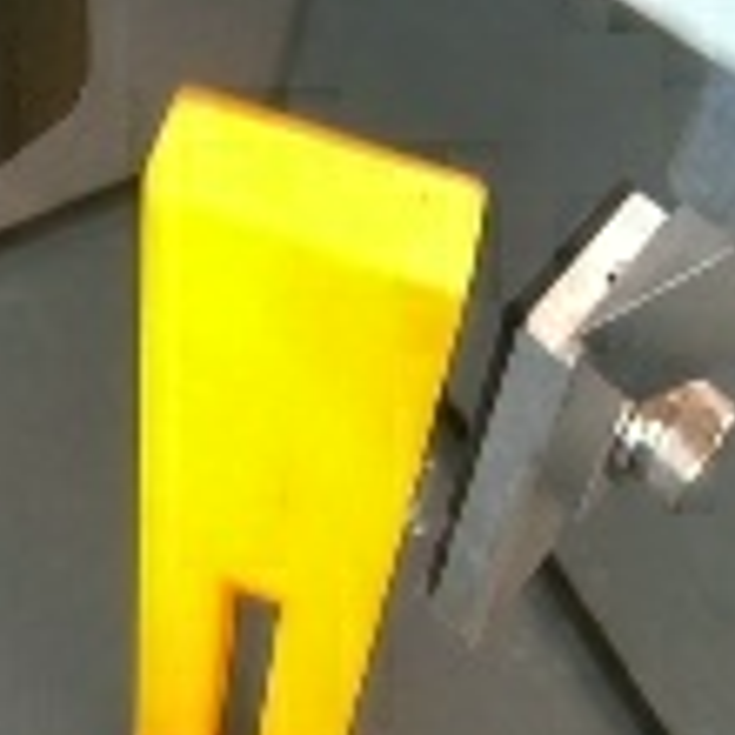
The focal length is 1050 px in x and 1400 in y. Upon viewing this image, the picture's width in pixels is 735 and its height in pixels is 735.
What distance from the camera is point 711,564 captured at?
30.0cm

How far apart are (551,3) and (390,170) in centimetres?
19.8

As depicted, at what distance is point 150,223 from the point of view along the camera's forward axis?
17.2 cm

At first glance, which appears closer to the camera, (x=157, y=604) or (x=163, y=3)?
(x=157, y=604)

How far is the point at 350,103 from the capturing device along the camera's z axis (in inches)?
15.31

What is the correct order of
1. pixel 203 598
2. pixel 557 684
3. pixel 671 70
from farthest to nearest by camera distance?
1. pixel 671 70
2. pixel 557 684
3. pixel 203 598

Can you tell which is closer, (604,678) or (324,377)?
(324,377)

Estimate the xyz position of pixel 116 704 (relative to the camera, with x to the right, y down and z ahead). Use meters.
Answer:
(-0.069, 0.070, 0.280)

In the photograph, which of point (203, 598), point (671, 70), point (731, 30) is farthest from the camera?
point (671, 70)

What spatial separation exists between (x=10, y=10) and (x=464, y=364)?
22.9cm

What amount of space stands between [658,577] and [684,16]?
0.238 metres

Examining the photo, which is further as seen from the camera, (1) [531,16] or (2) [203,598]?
(1) [531,16]

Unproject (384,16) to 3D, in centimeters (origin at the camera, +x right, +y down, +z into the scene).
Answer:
(0.4, -9.2, 38.8)

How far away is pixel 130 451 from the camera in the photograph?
1.068 ft

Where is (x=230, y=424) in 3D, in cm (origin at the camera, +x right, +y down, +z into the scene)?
(-2.5, 0.8, 19.1)

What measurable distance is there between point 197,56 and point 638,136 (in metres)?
0.153

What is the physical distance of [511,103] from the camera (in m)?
0.356

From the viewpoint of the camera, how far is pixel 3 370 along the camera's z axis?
0.333 metres

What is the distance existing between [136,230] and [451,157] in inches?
4.43

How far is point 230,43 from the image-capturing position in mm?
393

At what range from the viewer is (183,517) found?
20.9 centimetres

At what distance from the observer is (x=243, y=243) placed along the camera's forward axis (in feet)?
0.551

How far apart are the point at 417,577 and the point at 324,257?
0.168 m
